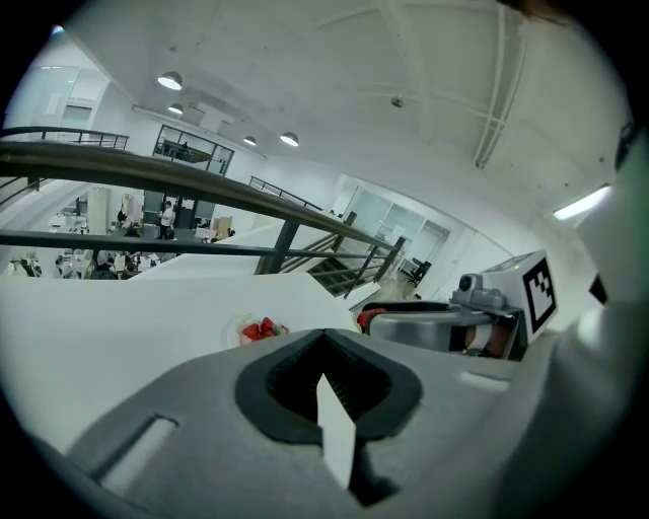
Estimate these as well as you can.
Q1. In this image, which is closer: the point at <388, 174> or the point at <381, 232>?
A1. The point at <388, 174>.

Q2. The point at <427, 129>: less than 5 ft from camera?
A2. No.

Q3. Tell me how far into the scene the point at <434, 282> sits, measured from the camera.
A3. About 11.8 ft.

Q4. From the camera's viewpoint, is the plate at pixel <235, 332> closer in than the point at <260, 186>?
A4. Yes.

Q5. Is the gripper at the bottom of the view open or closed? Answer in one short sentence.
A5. It's hard to tell from this view, because the fingertips can't be clearly made out.

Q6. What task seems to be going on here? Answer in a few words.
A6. Possibly handling the red, strawberry-like items

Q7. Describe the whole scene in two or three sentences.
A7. A wide fisheye view from a gripper shows a white surface with some red items on it, next to a dark metal railing. Another device with a black-and-white square marker is on the right. Beyond the railing is a bright, white indoor space with ceiling lamps, a staircase and a cluttered lower area where a person is standing.

